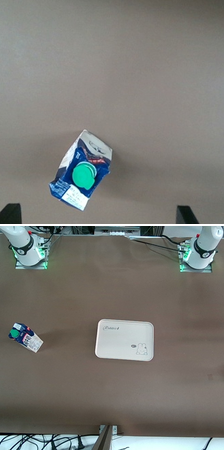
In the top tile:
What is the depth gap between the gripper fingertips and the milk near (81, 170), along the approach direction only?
203 millimetres.
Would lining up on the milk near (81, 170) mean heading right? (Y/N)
N.
